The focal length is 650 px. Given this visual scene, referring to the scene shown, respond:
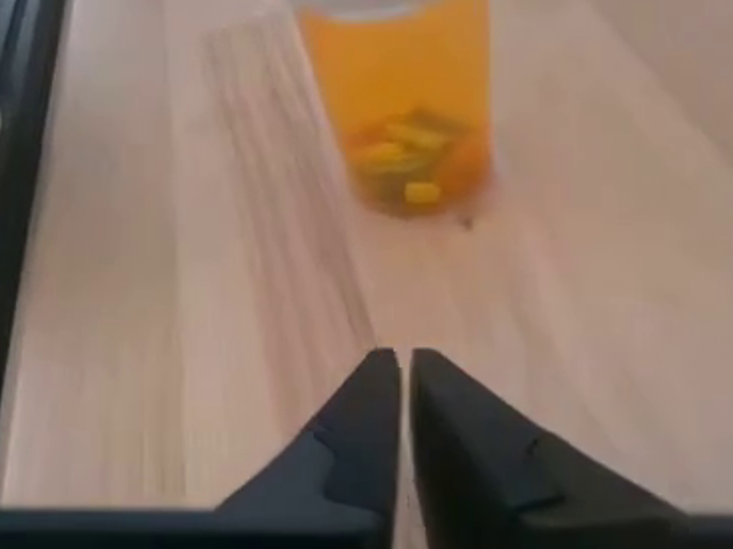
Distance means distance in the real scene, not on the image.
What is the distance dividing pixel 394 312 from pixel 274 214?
0.165 feet

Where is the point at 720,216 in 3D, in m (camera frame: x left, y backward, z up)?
(-0.083, -0.154, 0.014)

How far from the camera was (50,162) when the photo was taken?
0.218 m

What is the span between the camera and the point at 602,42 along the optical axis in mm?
203

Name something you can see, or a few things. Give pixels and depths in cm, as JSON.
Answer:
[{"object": "bottle", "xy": [396, 60], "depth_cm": 13.4}]

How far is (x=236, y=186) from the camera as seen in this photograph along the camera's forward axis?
0.192 metres

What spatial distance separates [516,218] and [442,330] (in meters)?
0.038

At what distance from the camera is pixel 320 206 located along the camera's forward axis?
180mm

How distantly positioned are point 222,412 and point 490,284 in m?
0.069

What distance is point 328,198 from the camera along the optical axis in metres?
0.182

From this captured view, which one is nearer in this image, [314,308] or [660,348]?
[660,348]

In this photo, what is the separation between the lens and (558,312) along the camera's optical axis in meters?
0.146

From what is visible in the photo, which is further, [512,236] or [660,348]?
[512,236]

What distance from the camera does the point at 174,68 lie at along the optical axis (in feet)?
0.792

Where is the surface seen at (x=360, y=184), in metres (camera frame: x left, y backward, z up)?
(0.002, -0.170, 0.024)

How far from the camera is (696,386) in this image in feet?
0.426

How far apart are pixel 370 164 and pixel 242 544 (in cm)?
13.1

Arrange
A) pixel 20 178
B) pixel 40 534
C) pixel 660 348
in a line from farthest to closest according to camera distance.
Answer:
pixel 20 178, pixel 660 348, pixel 40 534
